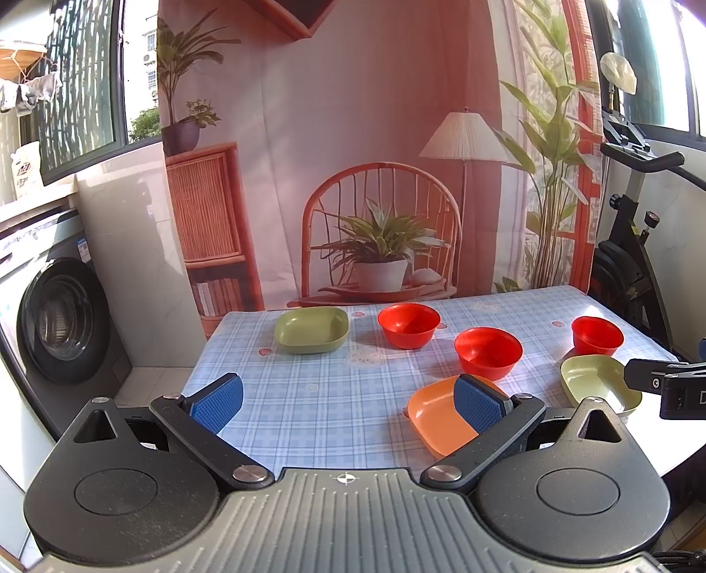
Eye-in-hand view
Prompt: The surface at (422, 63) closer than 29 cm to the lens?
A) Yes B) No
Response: B

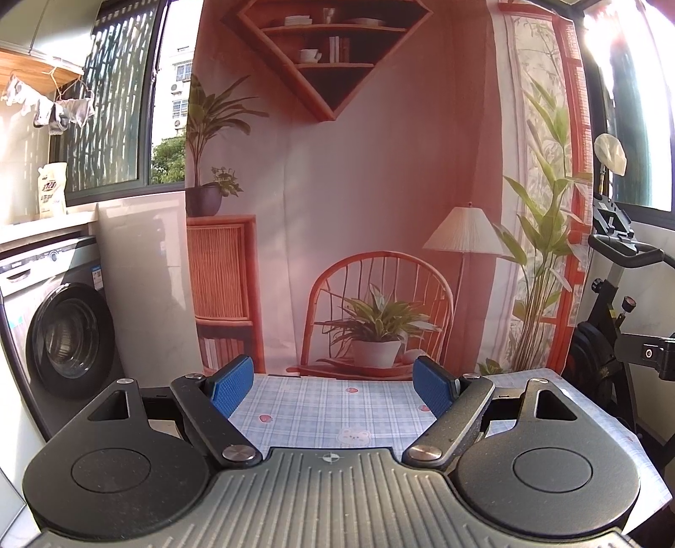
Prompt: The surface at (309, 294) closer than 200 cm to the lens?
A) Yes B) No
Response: A

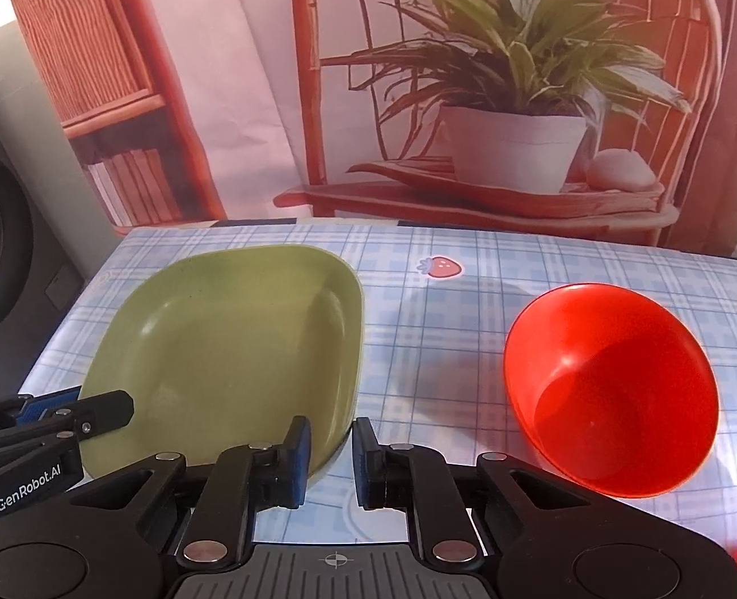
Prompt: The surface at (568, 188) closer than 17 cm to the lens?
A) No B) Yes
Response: A

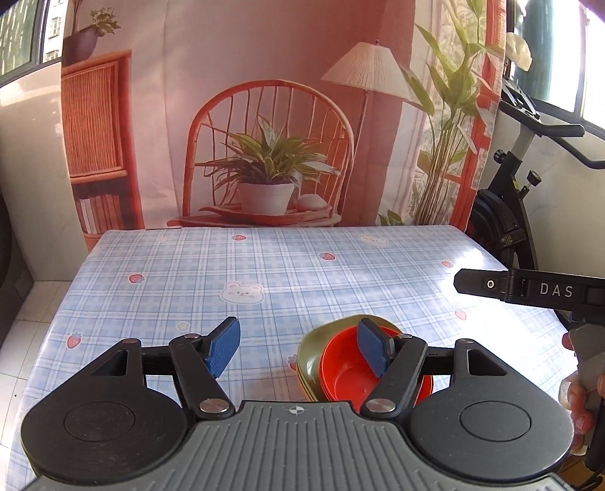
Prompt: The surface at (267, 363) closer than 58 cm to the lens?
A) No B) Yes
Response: B

